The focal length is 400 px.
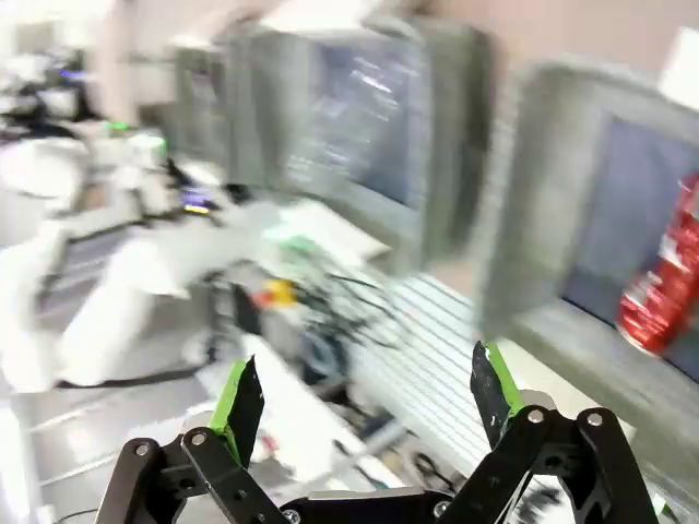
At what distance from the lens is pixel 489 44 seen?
0.943 ft

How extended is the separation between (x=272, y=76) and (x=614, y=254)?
429 millimetres

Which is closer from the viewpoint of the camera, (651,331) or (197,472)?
(197,472)

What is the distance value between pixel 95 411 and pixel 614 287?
380.6 centimetres

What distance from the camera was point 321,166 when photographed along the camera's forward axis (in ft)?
1.681

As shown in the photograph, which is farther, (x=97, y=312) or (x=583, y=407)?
(x=97, y=312)

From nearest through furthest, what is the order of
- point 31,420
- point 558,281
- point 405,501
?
point 405,501 → point 558,281 → point 31,420

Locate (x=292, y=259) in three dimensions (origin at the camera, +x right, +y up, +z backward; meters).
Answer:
(-0.129, 0.023, -0.894)

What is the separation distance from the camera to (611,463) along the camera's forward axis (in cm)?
7.8

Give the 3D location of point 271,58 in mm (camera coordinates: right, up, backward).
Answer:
(-97, 262, -442)

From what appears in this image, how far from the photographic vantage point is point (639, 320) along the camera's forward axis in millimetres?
229

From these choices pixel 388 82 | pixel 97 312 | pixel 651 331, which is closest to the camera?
pixel 651 331

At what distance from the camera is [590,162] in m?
0.254

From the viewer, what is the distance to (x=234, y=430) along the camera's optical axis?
0.117 metres

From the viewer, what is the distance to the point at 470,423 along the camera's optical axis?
679mm

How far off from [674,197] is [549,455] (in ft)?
0.783

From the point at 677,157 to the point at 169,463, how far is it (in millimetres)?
331

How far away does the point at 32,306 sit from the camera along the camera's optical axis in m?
0.593

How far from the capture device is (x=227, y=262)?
809 mm

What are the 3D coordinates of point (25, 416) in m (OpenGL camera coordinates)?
(-2.913, -1.323, -2.547)

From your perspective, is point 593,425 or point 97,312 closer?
point 593,425

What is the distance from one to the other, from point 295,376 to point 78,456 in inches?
110.38

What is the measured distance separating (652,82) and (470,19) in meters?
0.206
